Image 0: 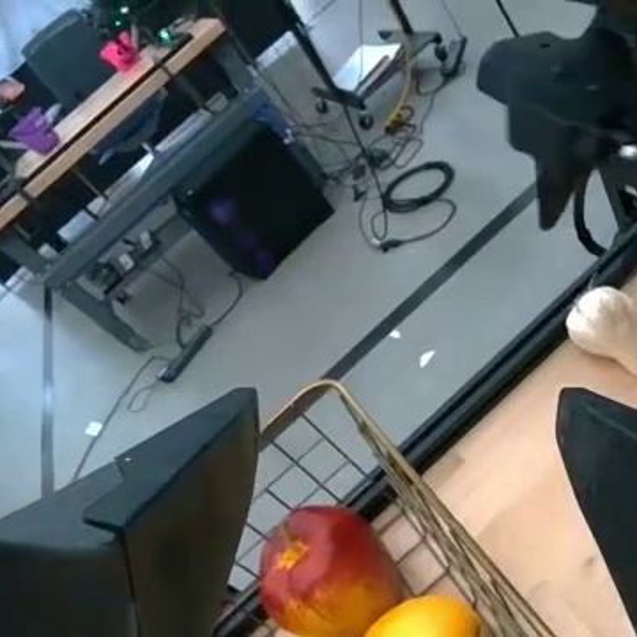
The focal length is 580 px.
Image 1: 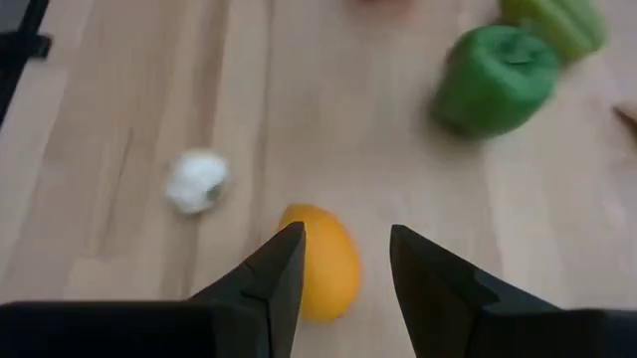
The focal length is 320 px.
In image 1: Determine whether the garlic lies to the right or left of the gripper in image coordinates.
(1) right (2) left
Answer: (2)
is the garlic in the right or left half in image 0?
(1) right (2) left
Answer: (1)
